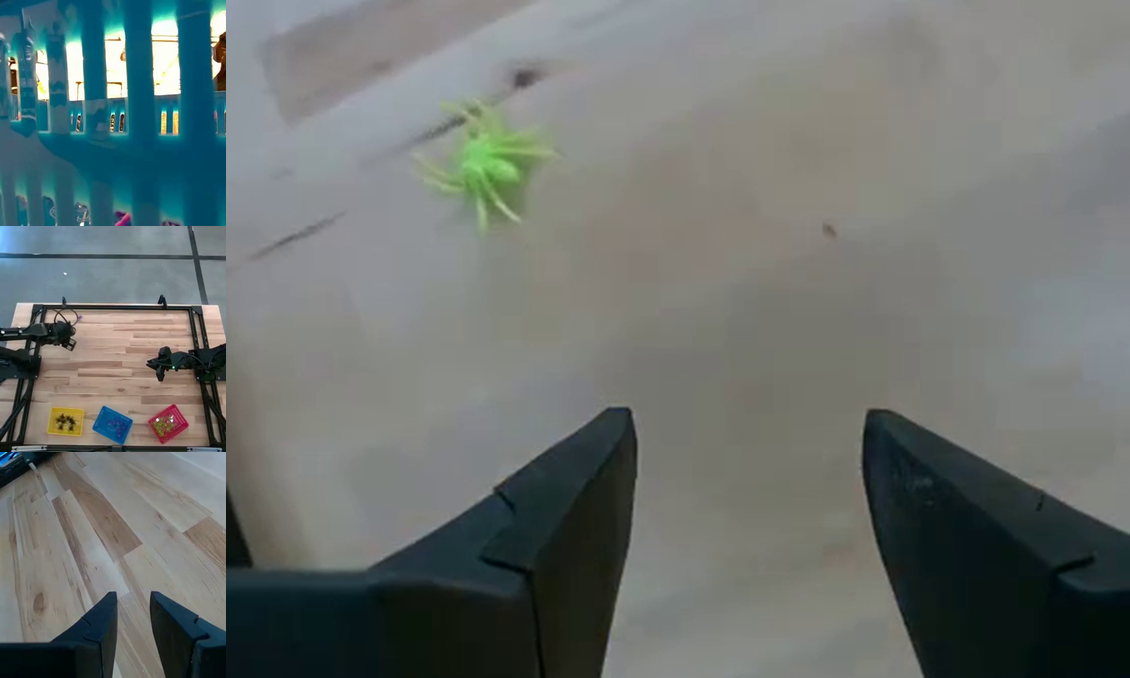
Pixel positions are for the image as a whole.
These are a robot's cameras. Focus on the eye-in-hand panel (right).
Give the distance from the end effector fingertips to the tiny yellow-green spider trinket near [483, 162].
1. 4.1 inches 2. 6.2 inches

1.

